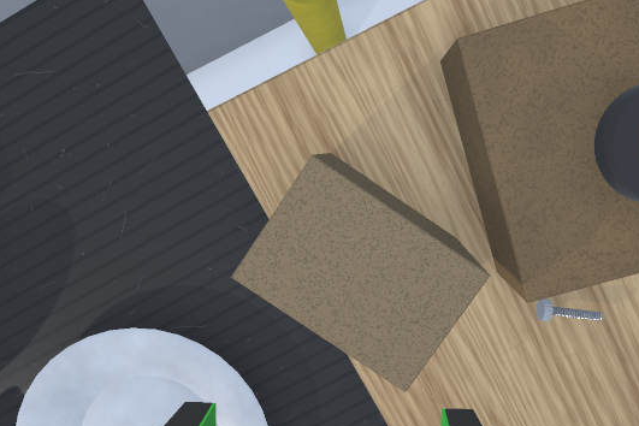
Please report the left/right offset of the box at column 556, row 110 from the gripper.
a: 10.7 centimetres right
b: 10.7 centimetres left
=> a
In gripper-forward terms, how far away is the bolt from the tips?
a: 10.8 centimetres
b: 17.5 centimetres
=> b
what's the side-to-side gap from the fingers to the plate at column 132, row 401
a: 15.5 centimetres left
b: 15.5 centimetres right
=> a
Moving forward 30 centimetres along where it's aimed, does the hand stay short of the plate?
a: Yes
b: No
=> b
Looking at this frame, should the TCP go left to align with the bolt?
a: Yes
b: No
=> b
